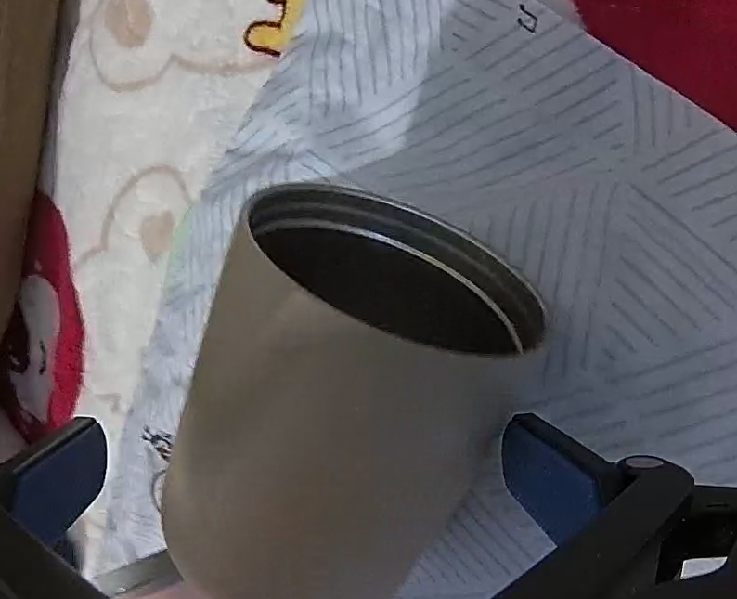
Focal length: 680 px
(1) Is the spot at (x=136, y=548) nearer the camera than the spot at (x=421, y=175), or is it the reverse?
Solution: The spot at (x=421, y=175)
(2) Can you tell me which is farther away, the spot at (x=600, y=257) or the spot at (x=122, y=561)?
Solution: The spot at (x=122, y=561)
(3) Pick the farther one: the spot at (x=324, y=440) or the spot at (x=626, y=149).
Solution: The spot at (x=626, y=149)
(4) Report the point-to-point distance between the spot at (x=136, y=548) and the spot at (x=348, y=477). Round it.
Solution: Approx. 25 cm
(5) please estimate depth for the spot at (x=348, y=477)
Round it.
Solution: Approx. 12 cm
